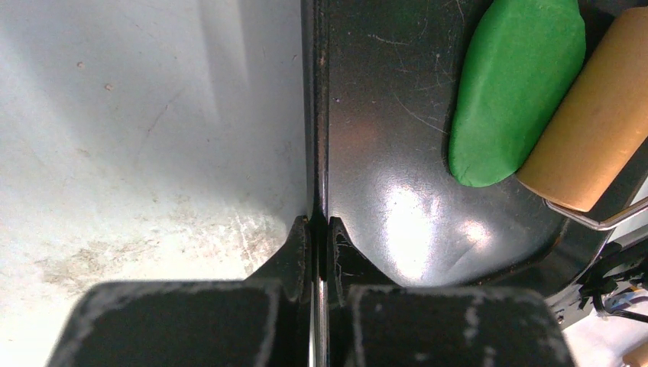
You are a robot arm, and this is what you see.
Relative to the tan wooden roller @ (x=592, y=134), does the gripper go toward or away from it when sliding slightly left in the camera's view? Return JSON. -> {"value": "away from"}
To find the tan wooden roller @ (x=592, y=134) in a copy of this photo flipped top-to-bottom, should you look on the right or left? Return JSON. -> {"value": "right"}
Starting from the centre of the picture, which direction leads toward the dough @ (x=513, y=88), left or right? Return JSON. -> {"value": "right"}
